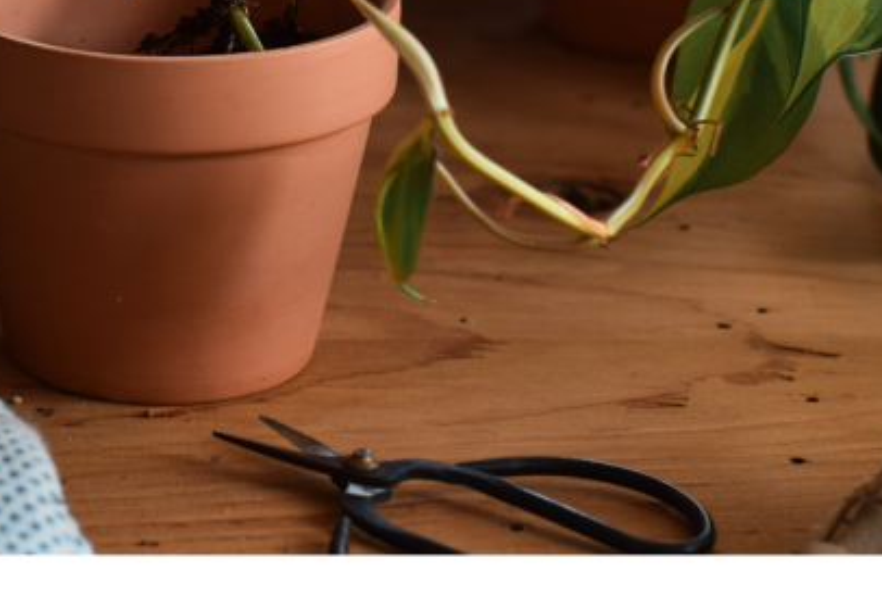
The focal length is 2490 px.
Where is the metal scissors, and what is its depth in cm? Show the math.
Location: (479, 477)
Opposite edges: (216, 437), (713, 522)
Apparent size = √((713 − 216)² + (522 − 437)²) = 504 px
Physical size ≈ 11.5 cm
Distance = focal length × physical size ÷ apparent size = 2490 × 11.5 ÷ 504 = 56.8 cm
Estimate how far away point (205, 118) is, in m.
0.569
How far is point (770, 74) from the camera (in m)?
0.563
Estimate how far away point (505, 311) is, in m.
0.663
